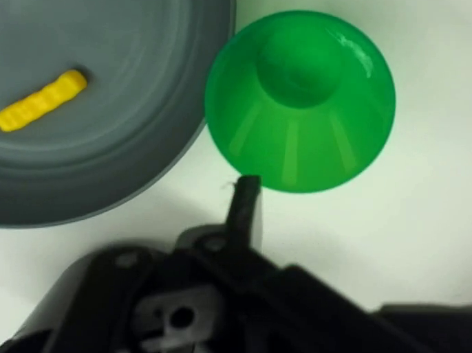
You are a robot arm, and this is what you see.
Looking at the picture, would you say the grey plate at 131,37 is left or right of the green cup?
left
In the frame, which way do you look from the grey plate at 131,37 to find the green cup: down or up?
down
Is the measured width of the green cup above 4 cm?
Yes.
